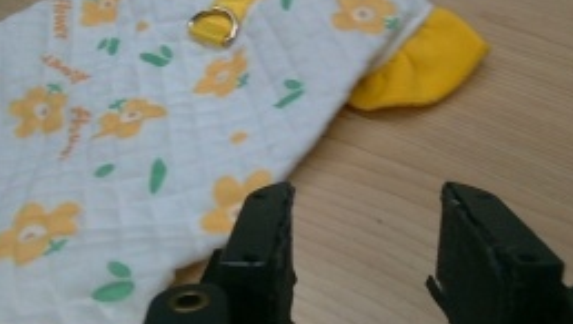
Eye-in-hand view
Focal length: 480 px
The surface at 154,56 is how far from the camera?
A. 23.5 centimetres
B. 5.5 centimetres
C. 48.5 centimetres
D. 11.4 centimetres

A

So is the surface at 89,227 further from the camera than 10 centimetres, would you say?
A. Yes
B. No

A

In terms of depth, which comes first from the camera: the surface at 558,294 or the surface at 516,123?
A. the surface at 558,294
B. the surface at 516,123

A

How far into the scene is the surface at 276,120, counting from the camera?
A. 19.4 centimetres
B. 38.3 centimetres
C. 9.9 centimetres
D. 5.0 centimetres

A

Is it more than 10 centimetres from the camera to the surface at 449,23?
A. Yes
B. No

A

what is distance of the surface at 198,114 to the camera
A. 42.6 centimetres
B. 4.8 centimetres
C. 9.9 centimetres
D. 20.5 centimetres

D

